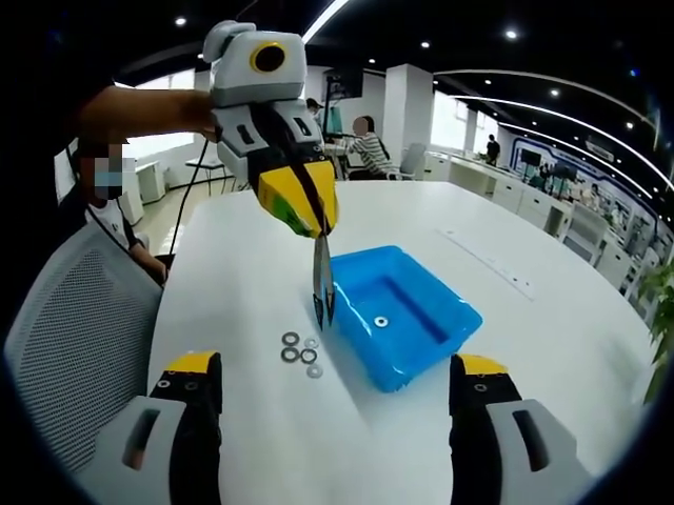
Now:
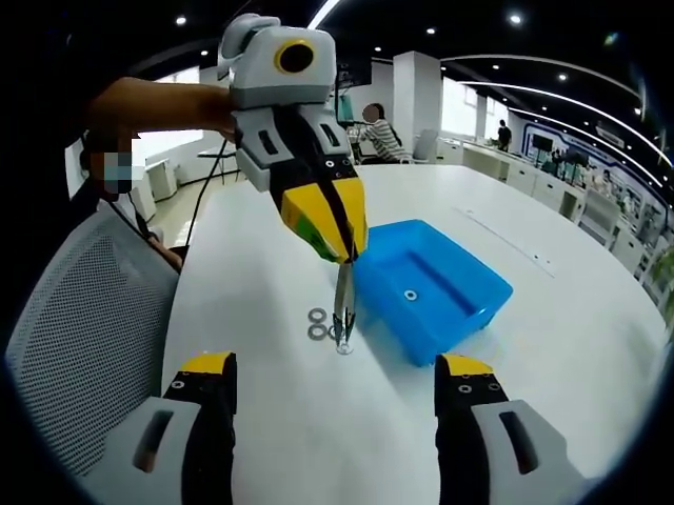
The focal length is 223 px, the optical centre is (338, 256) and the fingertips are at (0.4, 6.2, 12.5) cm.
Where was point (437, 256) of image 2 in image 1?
[410, 282]
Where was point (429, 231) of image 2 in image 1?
[403, 258]
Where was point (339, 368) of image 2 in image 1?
[310, 391]
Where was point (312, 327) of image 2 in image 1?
[285, 350]
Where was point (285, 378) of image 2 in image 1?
[260, 397]
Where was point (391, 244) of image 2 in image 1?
[366, 269]
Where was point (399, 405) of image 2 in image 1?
[366, 430]
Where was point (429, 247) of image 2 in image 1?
[402, 273]
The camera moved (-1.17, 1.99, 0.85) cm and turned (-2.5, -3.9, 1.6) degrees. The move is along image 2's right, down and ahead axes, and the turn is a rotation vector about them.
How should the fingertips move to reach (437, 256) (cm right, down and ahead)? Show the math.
Match in image 1: (410, 282)
Lens distortion: too large to triangulate
Depth by eye ≈ 27.1 cm
Right of the camera ≈ 12.9 cm
Down from the camera ≈ -0.1 cm
From the fingertips = (right, down, depth) - fingertips = (12.9, -0.1, 27.1) - (0.4, 6.2, 12.5) = (12.5, -6.3, 14.6) cm
Is that point where the fingertips would close? no
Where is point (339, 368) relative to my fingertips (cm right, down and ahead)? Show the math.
Match in image 1: (310, 391)
Lens distortion: too large to triangulate
Depth by eye ≈ 17.4 cm
Right of the camera ≈ 0.1 cm
Down from the camera ≈ 9.6 cm
From the fingertips = (right, down, depth) - fingertips = (0.1, 9.6, 17.4) - (0.4, 6.2, 12.5) = (-0.3, 3.4, 4.9) cm
Is that point where the fingertips would close? no
